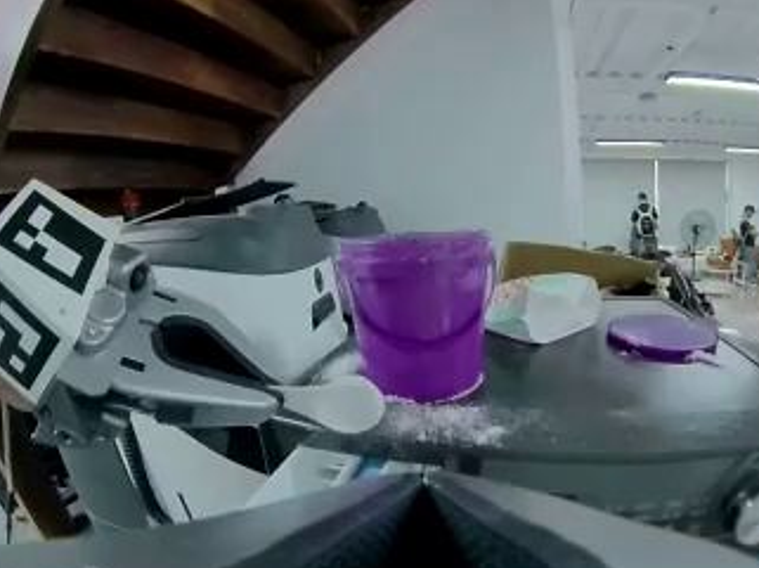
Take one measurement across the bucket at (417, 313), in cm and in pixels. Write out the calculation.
Real size ≈ 13.1 cm
Edges: (353, 318), (483, 318)
Size in the image = 483 − 353 = 130 px
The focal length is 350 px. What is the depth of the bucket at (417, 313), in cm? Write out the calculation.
Depth = focal length × real size ÷ size in the image = 350 × 13.1 ÷ 130 = 35.3 cm
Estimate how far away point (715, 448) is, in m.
0.231
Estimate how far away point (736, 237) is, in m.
4.598
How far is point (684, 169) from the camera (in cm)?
456.5
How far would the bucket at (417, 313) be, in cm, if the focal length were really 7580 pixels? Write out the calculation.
Depth = focal length × real size ÷ size in the image = 7580 × 13.1 ÷ 130 = 763.8 cm
